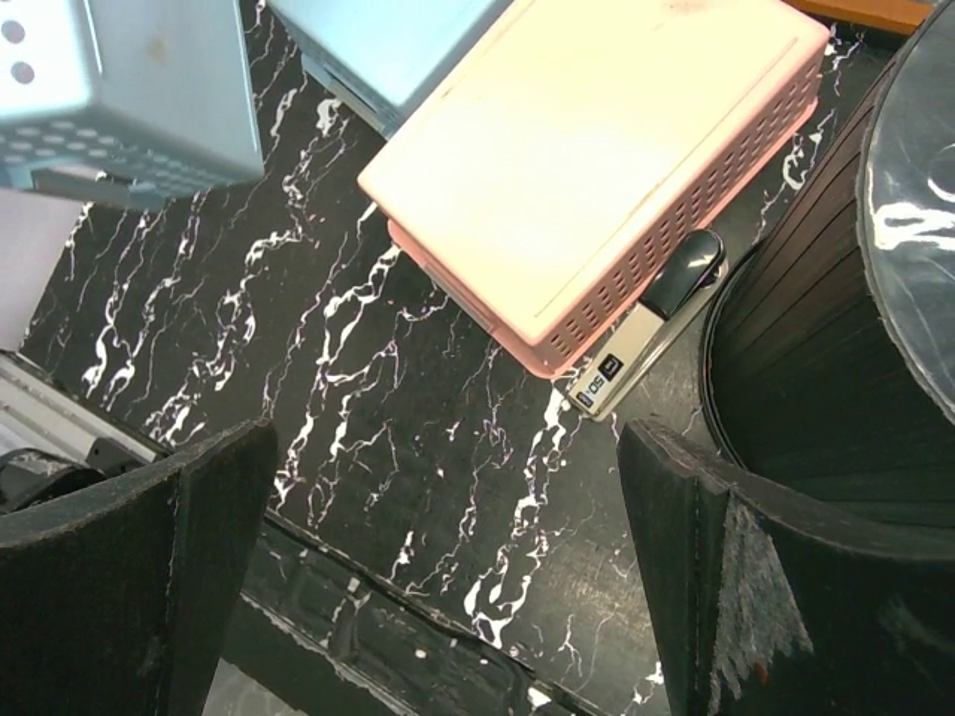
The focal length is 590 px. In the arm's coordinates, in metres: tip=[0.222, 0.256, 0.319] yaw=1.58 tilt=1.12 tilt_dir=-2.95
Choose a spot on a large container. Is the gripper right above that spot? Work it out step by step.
Large container: pixel (830, 336)
Where the gripper would land: (601, 465)
Offset right in the picture ≈ 0.105 m
Offset up in the picture ≈ 0.032 m
Picture right, in the arm's axes = (cos(yaw), sin(yaw)) = (cos(1.58), sin(1.58)) = (-0.009, 1.000)
Picture up, in the arm's axes = (-sin(yaw), cos(yaw)) = (-1.000, -0.009)
Move = offset right × picture right + offset up × picture up = 0.105 × (-0.009, 1.000) + 0.032 × (-1.000, -0.009) = (-0.033, 0.105) m
New position = tip + move = (0.222, 0.256) + (-0.033, 0.105) = (0.189, 0.361) m
Distance to move = √((-0.033)² + 0.105²) = 0.110 m
Lined up (within 0.02 m)? 0.110 ≥ 0.02, so no
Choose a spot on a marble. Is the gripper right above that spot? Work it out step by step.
Marble: pixel (442, 469)
Where the gripper would land: (601, 465)
Offset right in the picture ≈ -0.124 m
Offset up in the picture ≈ -0.001 m
Picture right, in the arm's axes = (cos(yaw), sin(yaw)) = (cos(1.58), sin(1.58)) = (-0.009, 1.000)
Picture up, in the arm's axes = (-sin(yaw), cos(yaw)) = (-1.000, -0.009)
Move = offset right × picture right + offset up × picture up = -0.124 × (-0.009, 1.000) + (-0.001) × (-1.000, -0.009) = (0.002, -0.124) m
New position = tip + move = (0.222, 0.256) + (0.002, -0.124) = (0.224, 0.132) m
Distance to move = √(0.002² + (-0.124)²) = 0.124 m
Lined up (within 0.02 m)? 0.124 ≥ 0.02, so no
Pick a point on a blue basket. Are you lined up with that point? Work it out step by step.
Blue basket: pixel (130, 90)
Where the gripper would land: (601, 465)
Offset right in the picture ≈ -0.158 m
Offset up in the picture ≈ 0.154 m
Picture right, in the arm's axes = (cos(yaw), sin(yaw)) = (cos(1.58), sin(1.58)) = (-0.009, 1.000)
Picture up, in the arm's axes = (-sin(yaw), cos(yaw)) = (-1.000, -0.009)
Move = offset right × picture right + offset up × picture up = -0.158 × (-0.009, 1.000) + 0.154 × (-1.000, -0.009) = (-0.153, -0.159) m
New position = tip + move = (0.222, 0.256) + (-0.153, -0.159) = (0.069, 0.097) m
Distance to move = √((-0.153)² + (-0.159)²) = 0.221 m
Lined up (within 0.02 m)? 0.221 ≥ 0.02, so no
